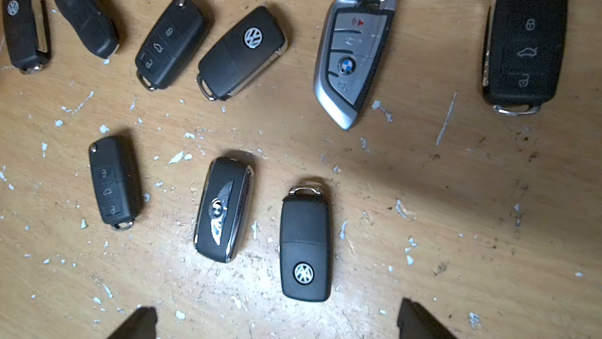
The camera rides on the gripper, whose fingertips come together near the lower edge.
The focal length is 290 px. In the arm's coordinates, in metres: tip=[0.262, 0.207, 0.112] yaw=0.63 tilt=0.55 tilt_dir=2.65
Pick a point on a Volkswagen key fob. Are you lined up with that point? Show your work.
Volkswagen key fob: at (305, 249)
Where the gripper would land: (308, 247)
Gap right in the image ≈ -0.001 m
Gap up in the image ≈ -0.002 m
Image right, in the arm's axes = (cos(yaw), sin(yaw)) = (cos(0.63), sin(0.63)) = (0.808, 0.589)
Image up, in the arm's axes = (-sin(yaw), cos(yaw)) = (-0.589, 0.808)
Move = gap right × image right + gap up × image up = -0.001 × (0.808, 0.589) + (-0.002) × (-0.589, 0.808) = (0.000, -0.002) m
Target = tip + move = (0.262, 0.207) + (0.000, -0.002) = (0.262, 0.205) m
Distance to move = √(0.000² + (-0.002)²) = 0.002 m
Lined up (within 0.02 m)? 0.002 < 0.02, so yes
